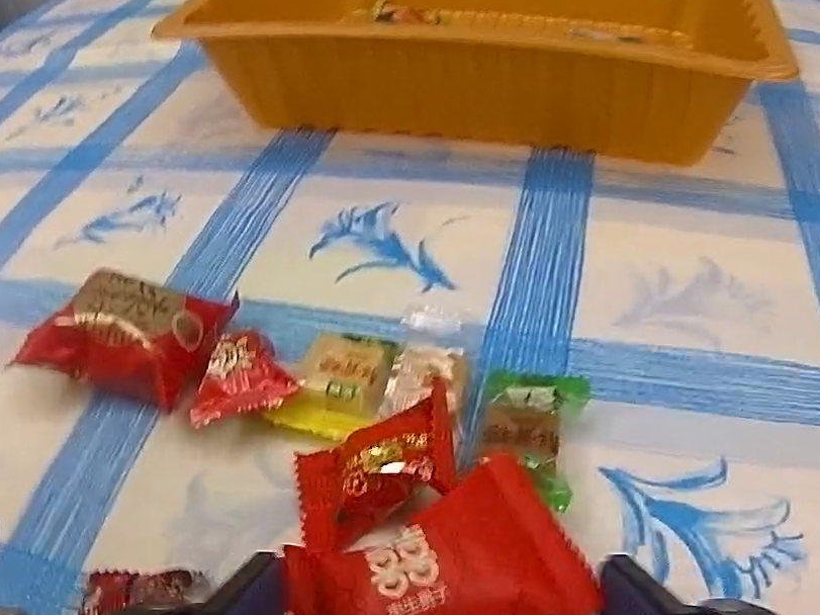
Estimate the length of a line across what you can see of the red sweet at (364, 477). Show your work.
Physical size ≈ 4.3 cm
Edges: (301, 513), (452, 429)
Apparent size = √((452 − 301)² + (513 − 429)²) = 173 px
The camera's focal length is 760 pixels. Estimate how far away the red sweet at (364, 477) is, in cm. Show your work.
Distance = focal length × physical size / apparent size = 760 × 4.3 / 173 = 18.9 cm
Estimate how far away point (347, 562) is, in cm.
15.5
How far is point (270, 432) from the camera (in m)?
0.215
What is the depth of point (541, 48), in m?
0.266
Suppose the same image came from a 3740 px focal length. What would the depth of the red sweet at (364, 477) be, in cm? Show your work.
Distance = focal length × physical size / apparent size = 3740 × 4.3 / 173 = 93.0 cm
